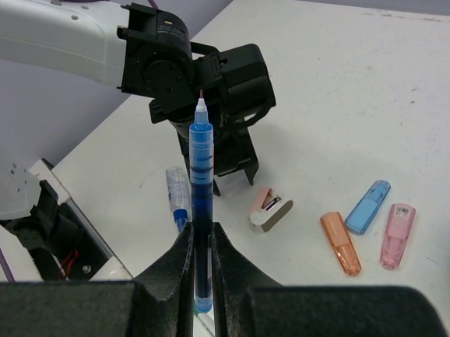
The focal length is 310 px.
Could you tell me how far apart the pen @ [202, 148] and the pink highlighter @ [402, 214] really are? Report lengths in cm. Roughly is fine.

Somewhere around 36 centimetres.

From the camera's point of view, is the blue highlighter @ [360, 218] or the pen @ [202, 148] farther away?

I'd go with the blue highlighter.

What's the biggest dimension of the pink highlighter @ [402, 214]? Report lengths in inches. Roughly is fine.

Somewhere around 3 inches.

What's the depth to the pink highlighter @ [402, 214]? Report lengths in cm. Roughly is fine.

It's about 38 centimetres away.

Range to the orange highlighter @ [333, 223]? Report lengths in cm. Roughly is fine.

Roughly 40 centimetres from the viewpoint.

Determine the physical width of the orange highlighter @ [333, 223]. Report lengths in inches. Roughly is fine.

About 1 inch.

